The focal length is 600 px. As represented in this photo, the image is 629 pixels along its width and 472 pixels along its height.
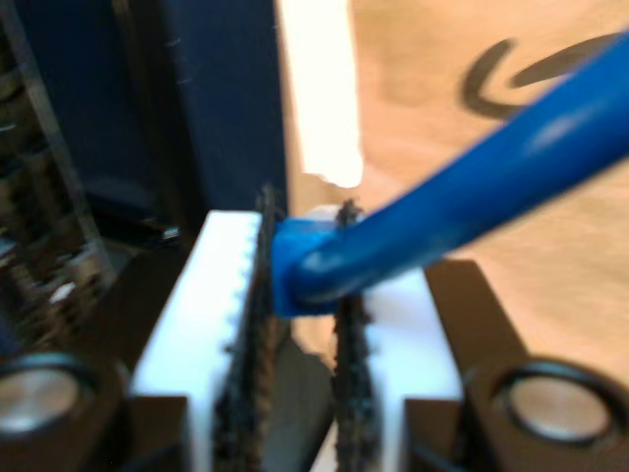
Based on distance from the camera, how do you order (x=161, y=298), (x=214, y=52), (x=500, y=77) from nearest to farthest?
(x=161, y=298) < (x=500, y=77) < (x=214, y=52)

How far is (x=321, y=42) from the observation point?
392mm

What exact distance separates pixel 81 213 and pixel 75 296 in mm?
64

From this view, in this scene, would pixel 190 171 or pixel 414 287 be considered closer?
pixel 414 287

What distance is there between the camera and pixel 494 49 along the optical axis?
0.339 metres

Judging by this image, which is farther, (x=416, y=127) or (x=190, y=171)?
(x=190, y=171)

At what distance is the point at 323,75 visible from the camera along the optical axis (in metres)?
0.408

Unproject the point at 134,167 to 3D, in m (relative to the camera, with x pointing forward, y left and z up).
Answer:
(0.590, 0.184, 0.065)

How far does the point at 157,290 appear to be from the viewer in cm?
8.7

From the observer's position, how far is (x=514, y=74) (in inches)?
13.49

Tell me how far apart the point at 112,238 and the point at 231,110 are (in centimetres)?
22.0

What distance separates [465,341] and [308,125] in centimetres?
37.8

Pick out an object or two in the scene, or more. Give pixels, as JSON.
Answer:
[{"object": "cable", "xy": [462, 203]}]

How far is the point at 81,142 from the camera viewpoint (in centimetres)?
61.0

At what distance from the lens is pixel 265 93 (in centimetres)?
47.9

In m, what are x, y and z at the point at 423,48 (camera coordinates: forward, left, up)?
(0.360, -0.061, 0.111)

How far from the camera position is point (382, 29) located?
365 mm

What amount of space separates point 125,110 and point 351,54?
24.8 centimetres
